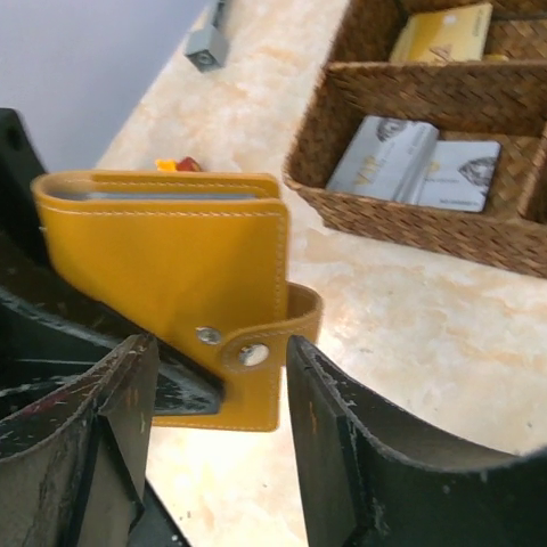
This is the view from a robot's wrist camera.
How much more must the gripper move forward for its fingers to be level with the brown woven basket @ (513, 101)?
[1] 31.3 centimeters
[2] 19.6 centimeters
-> [2] 19.6 centimeters
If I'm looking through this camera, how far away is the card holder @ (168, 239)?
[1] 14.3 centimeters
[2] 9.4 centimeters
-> [1] 14.3 centimeters
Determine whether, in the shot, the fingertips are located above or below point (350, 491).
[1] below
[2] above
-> [2] above
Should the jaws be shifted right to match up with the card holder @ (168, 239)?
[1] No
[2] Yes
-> [1] No
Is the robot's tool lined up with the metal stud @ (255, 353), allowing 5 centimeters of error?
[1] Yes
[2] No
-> [1] Yes
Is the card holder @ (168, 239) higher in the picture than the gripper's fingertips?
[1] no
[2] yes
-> [2] yes
